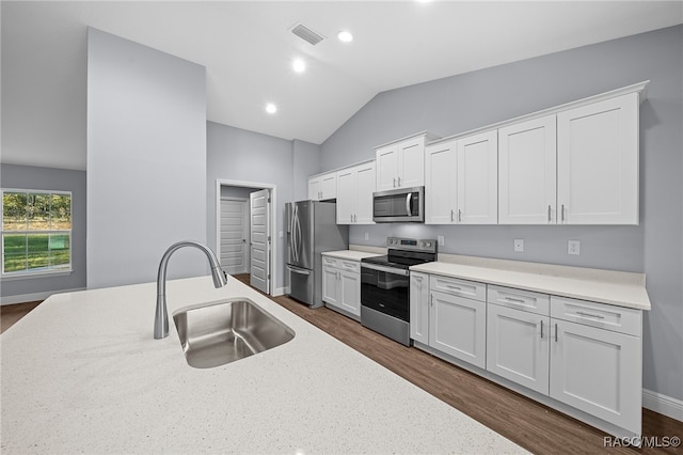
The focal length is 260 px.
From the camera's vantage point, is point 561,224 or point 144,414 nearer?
point 144,414

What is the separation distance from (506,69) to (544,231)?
5.49 ft

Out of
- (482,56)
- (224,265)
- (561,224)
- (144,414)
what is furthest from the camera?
(224,265)

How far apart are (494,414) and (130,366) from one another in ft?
7.42

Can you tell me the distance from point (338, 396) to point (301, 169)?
457 cm

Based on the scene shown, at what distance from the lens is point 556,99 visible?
237 centimetres

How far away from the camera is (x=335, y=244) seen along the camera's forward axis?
14.4ft

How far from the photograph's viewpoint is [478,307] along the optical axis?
7.35ft

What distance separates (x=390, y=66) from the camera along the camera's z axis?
3.07 meters

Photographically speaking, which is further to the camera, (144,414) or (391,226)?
(391,226)

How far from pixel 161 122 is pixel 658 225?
13.7 ft

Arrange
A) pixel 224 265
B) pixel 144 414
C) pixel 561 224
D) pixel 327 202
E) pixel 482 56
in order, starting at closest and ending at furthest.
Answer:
pixel 144 414, pixel 561 224, pixel 482 56, pixel 327 202, pixel 224 265

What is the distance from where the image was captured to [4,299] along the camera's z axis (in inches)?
174

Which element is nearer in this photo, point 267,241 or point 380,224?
point 380,224

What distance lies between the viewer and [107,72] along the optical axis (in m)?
2.28

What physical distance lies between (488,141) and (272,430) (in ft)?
9.05

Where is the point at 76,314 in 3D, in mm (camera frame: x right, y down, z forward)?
(-1274, 418, 1265)

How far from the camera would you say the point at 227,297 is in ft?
5.01

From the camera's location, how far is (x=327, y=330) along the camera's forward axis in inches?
134

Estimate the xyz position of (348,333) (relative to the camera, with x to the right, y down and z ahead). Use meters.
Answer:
(0.09, 1.33, 3.29)

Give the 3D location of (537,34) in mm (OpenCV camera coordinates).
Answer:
(1629, -1603, 2189)

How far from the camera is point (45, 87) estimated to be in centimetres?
271

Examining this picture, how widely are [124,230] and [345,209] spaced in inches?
106
